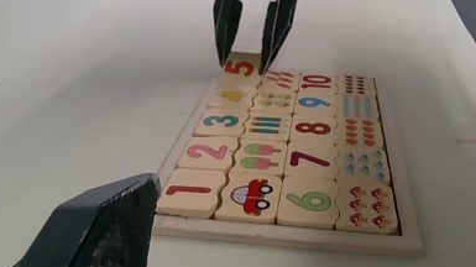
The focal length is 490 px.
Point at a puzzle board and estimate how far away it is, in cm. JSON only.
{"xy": [284, 158], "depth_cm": 26.9}
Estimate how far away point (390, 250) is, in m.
0.211
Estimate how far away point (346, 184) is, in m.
0.248
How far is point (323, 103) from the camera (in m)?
0.331
